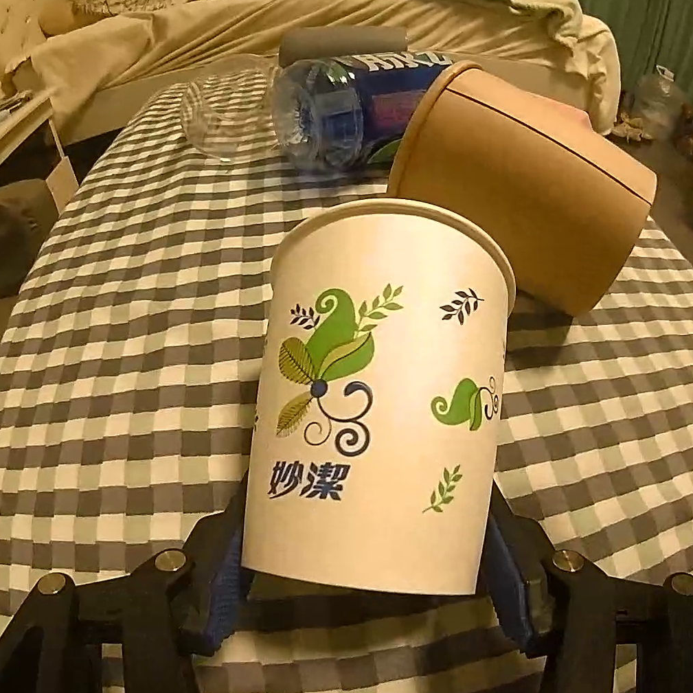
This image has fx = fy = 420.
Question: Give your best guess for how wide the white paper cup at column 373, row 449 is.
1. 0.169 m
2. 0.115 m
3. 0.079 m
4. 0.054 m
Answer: 4

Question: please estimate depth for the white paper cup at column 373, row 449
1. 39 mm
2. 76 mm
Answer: 2

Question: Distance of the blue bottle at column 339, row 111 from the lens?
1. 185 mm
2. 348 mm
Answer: 1

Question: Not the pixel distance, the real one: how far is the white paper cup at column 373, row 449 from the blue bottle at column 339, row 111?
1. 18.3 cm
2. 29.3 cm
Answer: 1

